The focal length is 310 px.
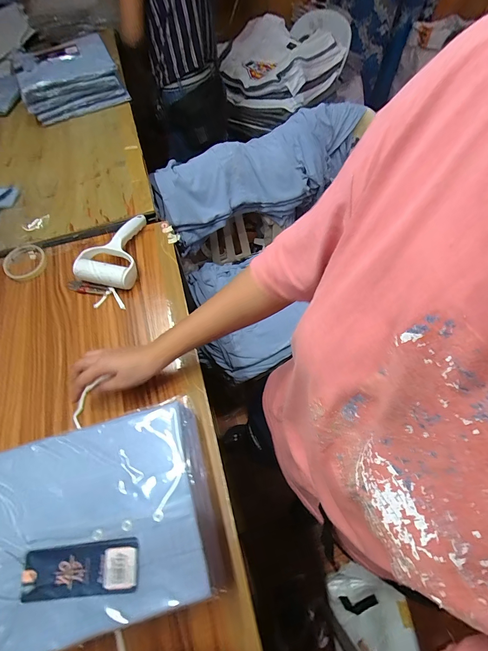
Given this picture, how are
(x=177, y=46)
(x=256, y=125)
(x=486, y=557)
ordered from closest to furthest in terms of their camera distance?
(x=486, y=557), (x=177, y=46), (x=256, y=125)

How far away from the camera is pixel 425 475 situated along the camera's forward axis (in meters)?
0.181

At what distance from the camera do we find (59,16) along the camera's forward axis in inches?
44.91

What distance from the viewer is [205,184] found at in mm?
888

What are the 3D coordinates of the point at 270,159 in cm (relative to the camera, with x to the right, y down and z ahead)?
(8.2, -52.0, 96.1)

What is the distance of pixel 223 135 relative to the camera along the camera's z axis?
1303 millimetres

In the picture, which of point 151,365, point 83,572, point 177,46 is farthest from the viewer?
point 177,46

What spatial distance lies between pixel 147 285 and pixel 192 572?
0.466 meters

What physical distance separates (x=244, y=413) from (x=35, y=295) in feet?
3.155

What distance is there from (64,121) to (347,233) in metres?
1.009

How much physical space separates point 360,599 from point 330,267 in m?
1.233

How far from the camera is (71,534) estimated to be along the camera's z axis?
335 mm

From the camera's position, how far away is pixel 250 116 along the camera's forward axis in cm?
135.3

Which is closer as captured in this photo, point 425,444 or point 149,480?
point 425,444

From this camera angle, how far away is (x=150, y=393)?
1.660 ft

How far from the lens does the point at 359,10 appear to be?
1844 mm

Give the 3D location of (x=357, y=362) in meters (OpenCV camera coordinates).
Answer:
(0.082, 0.027, 0.222)

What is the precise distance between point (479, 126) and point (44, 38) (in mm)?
1637

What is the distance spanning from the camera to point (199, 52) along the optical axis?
1.070m

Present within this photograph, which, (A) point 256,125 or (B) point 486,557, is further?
(A) point 256,125

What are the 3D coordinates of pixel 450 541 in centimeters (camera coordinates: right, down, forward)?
(11.0, 11.5, 16.3)

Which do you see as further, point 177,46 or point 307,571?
point 307,571

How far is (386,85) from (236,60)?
1335mm
